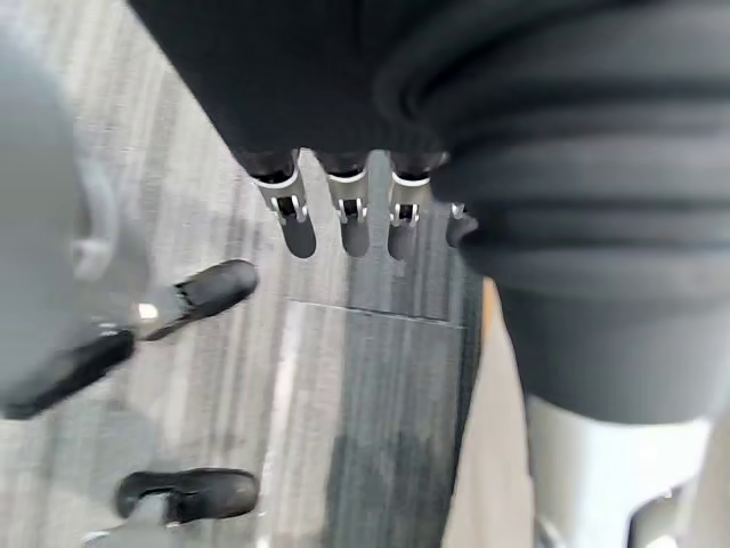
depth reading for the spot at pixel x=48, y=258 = 16.6 cm
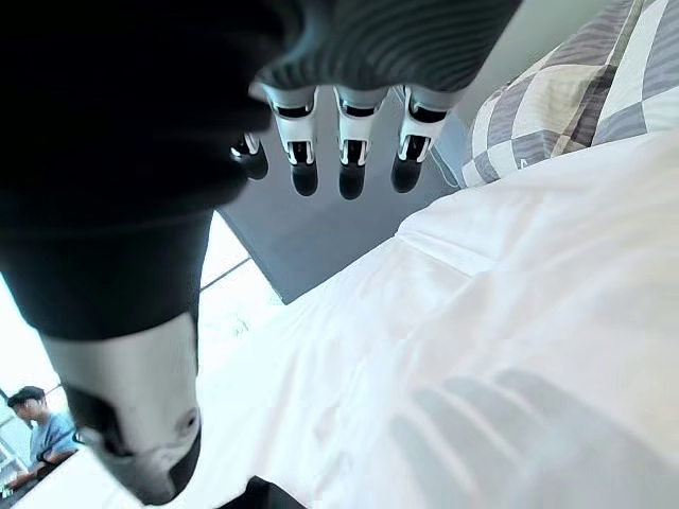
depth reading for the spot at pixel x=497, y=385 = 19.0 cm
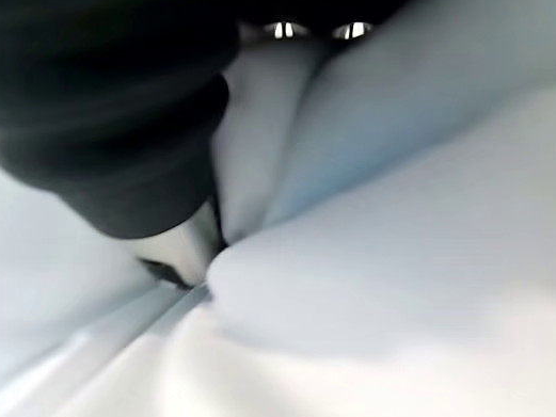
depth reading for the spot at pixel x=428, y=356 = 8.9 cm
